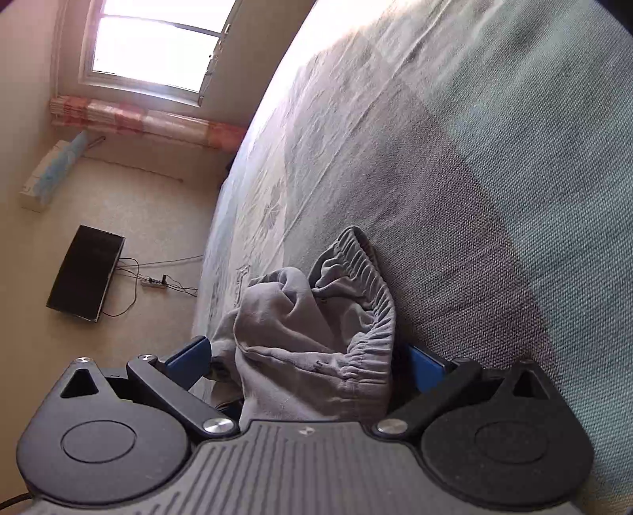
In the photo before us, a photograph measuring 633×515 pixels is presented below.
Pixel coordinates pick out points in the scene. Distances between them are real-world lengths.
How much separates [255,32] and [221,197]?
1454 millimetres

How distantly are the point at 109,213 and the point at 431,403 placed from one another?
2.75 meters

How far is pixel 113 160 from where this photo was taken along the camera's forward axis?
235.2 cm

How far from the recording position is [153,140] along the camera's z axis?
2.44 m

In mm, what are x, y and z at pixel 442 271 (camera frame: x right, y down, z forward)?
(67, -1, 135)

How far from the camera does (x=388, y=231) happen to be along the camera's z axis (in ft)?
0.60

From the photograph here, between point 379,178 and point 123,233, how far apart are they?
8.171 ft

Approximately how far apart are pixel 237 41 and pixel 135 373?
2611 mm

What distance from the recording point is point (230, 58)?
1.93 meters

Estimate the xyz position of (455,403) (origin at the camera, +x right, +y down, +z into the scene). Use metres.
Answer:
(0.042, 0.037, 0.069)

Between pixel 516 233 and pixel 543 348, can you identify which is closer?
pixel 543 348

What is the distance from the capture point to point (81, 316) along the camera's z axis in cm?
152.9

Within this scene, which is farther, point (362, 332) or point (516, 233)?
point (362, 332)

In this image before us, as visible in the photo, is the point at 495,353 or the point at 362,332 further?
the point at 362,332

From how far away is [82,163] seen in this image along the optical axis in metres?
2.17

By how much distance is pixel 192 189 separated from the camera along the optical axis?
2686mm

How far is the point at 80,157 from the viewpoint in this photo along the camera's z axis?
2.17 meters
